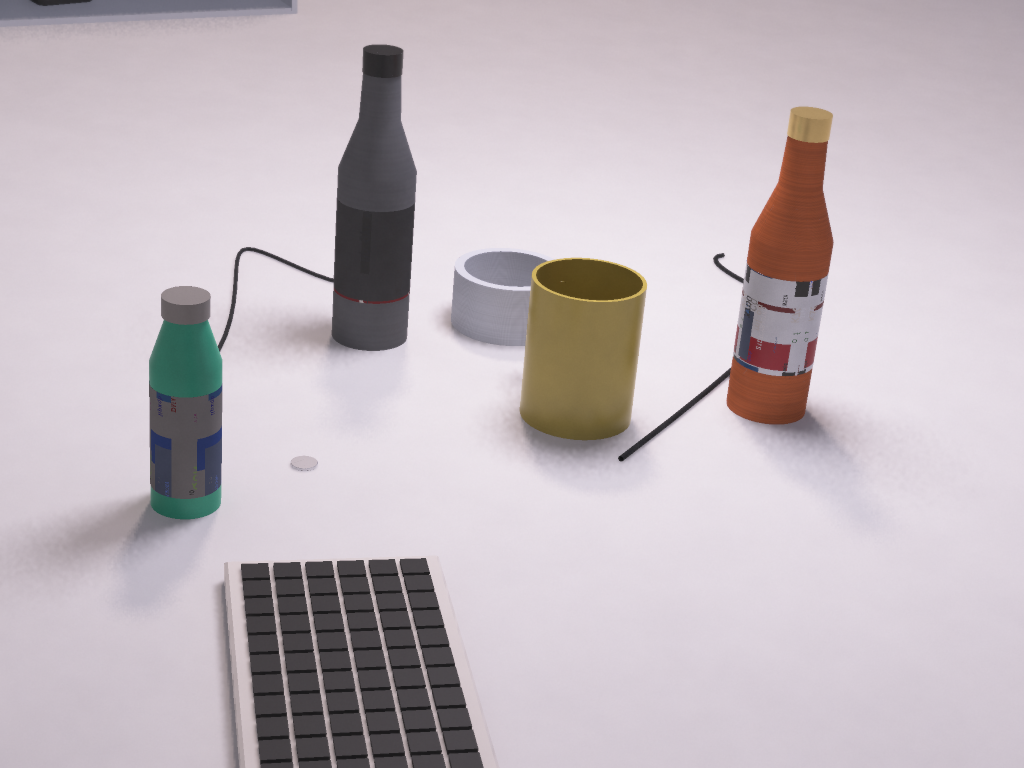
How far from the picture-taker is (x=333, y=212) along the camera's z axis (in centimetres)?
164.7

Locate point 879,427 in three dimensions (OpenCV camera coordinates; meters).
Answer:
(0.276, 0.033, 1.324)

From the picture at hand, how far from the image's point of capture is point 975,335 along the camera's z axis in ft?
4.925

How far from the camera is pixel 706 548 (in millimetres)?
1142

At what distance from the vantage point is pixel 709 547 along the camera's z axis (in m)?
1.143

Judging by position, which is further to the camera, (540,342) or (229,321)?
(229,321)

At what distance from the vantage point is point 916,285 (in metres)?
1.596

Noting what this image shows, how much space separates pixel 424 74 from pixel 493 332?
77.0cm

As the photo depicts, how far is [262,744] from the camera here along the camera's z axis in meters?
0.895

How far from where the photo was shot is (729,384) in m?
1.332

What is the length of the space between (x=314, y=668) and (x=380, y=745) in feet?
0.247

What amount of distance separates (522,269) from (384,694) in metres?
0.589

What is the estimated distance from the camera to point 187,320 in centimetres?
107.2

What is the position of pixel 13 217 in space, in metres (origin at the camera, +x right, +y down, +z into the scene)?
(-0.443, -0.148, 1.571)

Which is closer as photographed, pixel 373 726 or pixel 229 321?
pixel 373 726

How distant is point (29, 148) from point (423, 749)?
1033mm

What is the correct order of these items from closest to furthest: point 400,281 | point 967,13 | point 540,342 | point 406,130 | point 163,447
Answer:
point 163,447
point 540,342
point 400,281
point 406,130
point 967,13

